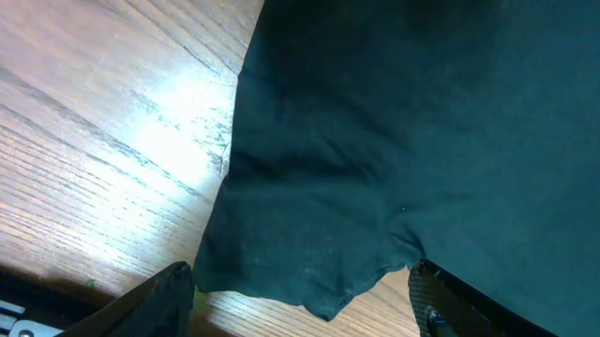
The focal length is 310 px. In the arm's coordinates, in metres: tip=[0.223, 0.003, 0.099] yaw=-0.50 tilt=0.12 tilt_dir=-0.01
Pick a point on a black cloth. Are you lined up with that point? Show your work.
Black cloth: at (415, 153)
Going straight down, the gripper lands at: (282, 153)
Error right in the image ≈ 0.090 m
Error up in the image ≈ -0.002 m
Image right, in the arm's axes = (cos(yaw), sin(yaw)) = (cos(-0.50), sin(-0.50)) = (0.878, -0.479)
Image up, in the arm's axes = (-sin(yaw), cos(yaw)) = (0.479, 0.878)
Move = error right · image right + error up · image up = 0.090 · (0.878, -0.479) + (-0.002) · (0.479, 0.878) = (0.078, -0.045) m
Target = tip + move = (0.223, 0.003) + (0.078, -0.045) = (0.301, -0.042) m
Distance to move = √(0.078² + (-0.045)²) = 0.090 m
Lined up (within 0.02 m)? 0.090 ≥ 0.02, so no
